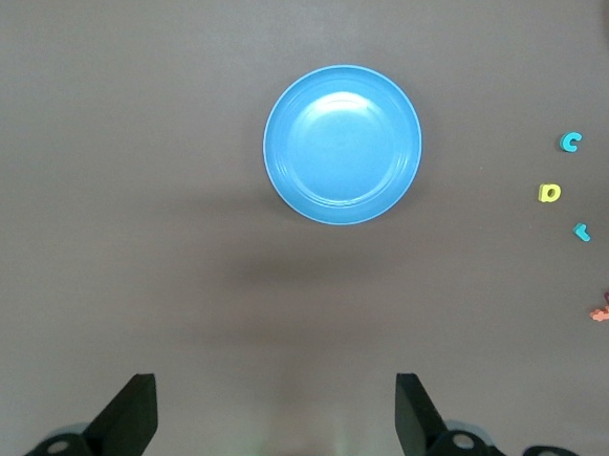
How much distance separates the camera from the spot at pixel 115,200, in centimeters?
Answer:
54.7
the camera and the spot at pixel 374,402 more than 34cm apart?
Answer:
yes
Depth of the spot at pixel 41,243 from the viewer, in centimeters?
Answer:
56.3
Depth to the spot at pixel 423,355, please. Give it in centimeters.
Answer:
61.7
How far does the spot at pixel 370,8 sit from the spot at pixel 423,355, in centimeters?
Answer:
48.7
